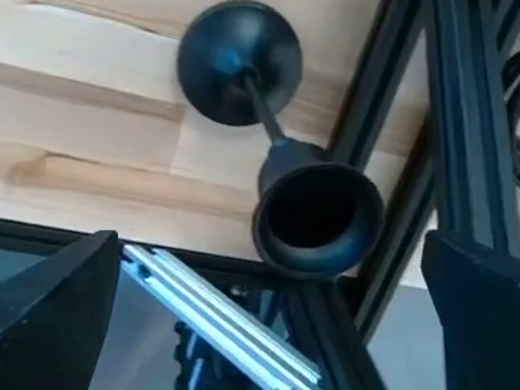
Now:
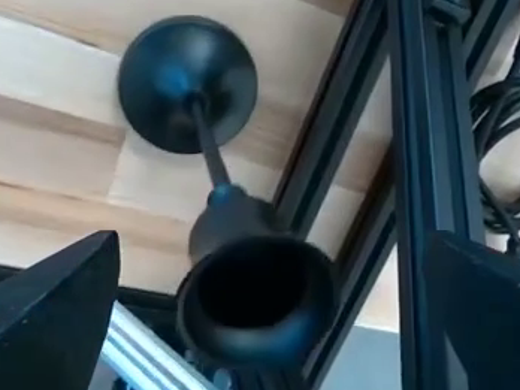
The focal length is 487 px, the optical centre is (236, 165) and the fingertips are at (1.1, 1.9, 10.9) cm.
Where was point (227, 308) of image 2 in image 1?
[291, 231]
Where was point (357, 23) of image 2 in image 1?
out of view
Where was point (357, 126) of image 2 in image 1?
[396, 94]
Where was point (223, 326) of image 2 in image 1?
[288, 245]
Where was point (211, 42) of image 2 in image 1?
[258, 22]
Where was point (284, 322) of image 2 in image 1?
[338, 240]
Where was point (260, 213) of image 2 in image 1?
[314, 154]
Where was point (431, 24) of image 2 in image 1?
out of view
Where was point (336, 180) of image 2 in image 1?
[379, 145]
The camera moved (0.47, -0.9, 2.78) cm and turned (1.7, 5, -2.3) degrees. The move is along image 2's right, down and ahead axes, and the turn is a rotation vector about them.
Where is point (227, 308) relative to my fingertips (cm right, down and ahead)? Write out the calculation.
Match in image 1: (291, 231)
Lens distortion: small
Without the rotation = (291, 231) rotated by (-1.7, -5, 2.3) degrees = (245, 247)
Disparity in y = 247 - 308 = -61 px
Pixels from centre = 247 - 165 = 82 px
Depth = (focal length * move down - pixels from centre * move ahead) / disparity = (487 * (-0.9) - 82 * 2.78) / (-61) = (-438.3 - 227.96) / (-61) = -666.26 / (-61) = 10.9 cm
Right of the camera = (x - centre x) * depth / focal length = (227 - 236) * 10.9 / 487 = -0.2 cm
Down from the camera = (y - centre y) * depth / focal length = (308 - 165) * 10.9 / 487 = 3.2 cm
From the fingertips = (right, down, depth) - fingertips = (-0.2, 3.2, 10.9) - (1.1, 1.9, 10.9) = (-1.3, 1.3, 0.0) cm
Between the fingers? maybe
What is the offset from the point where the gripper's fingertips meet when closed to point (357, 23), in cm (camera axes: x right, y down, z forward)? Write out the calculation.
Match in image 1: out of view, so can't triangulate
Depth by eye ~ 25.4 cm
Right of the camera = (x - centre x) * depth / focal length = (357 - 236) * 25.4 / 487 = 6.3 cm
Down from the camera = (y - centre y) * depth / focal length = (23 - 165) * 25.4 / 487 = -7.4 cm
From the fingertips = (right, down, depth) - fingertips = (6.3, -7.4, 25.4) - (1.1, 1.9, 10.9) = (5.2, -9.3, 14.5) cm
Between the fingers? no
